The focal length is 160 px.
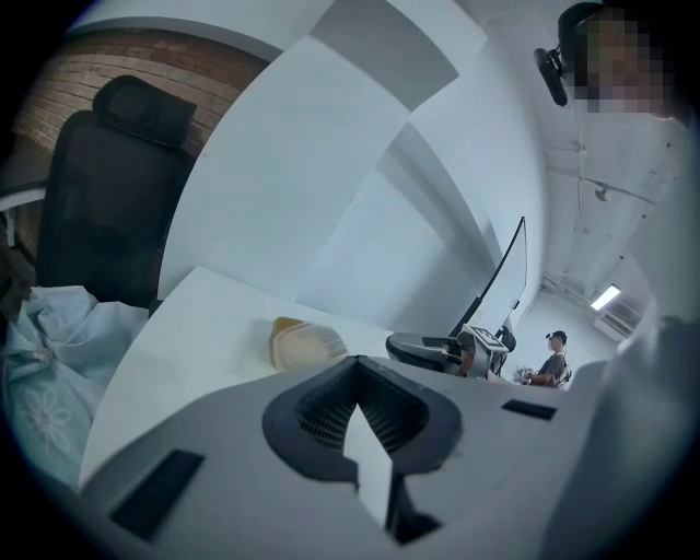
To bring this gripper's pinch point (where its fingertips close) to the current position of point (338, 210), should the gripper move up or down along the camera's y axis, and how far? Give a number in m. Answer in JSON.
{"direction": "up", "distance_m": 0.240}

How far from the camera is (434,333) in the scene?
131.3cm

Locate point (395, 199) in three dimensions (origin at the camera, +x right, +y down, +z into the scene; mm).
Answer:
(194, -348, 683)

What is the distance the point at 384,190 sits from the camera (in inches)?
25.55

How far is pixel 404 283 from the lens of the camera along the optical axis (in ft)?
2.999

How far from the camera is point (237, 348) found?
0.790 feet

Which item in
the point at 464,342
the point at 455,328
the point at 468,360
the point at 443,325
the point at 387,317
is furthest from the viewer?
the point at 443,325

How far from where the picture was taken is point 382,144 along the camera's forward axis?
40.1cm

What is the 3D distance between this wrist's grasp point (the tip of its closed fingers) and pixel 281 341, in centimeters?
20.9

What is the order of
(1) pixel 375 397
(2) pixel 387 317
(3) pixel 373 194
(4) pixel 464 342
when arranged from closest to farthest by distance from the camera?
(1) pixel 375 397 < (4) pixel 464 342 < (3) pixel 373 194 < (2) pixel 387 317

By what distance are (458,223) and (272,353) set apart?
3.648 ft

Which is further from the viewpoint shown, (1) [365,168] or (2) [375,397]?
(1) [365,168]

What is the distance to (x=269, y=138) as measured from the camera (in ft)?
0.988

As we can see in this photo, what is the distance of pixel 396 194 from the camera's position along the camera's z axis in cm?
67.4

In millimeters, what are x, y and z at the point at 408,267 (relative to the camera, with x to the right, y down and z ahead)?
(311, -55, 876)

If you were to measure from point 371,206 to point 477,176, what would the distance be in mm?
562

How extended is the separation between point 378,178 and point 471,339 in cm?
65.2

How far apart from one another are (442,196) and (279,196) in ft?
2.535

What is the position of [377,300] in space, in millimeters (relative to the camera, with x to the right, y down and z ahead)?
(142, 124, 886)

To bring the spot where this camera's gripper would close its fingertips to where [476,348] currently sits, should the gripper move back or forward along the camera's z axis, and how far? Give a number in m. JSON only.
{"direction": "forward", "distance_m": 0.074}

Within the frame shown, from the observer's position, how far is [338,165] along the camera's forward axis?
1.273 ft

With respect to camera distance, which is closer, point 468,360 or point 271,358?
point 468,360

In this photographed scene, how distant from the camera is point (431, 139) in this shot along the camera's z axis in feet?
1.514

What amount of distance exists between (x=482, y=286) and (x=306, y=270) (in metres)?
1.674

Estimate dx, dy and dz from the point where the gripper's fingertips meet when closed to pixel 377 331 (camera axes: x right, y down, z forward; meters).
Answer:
(0.104, 0.181, 0.575)

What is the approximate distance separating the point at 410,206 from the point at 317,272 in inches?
20.94

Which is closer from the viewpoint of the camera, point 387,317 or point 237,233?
point 237,233
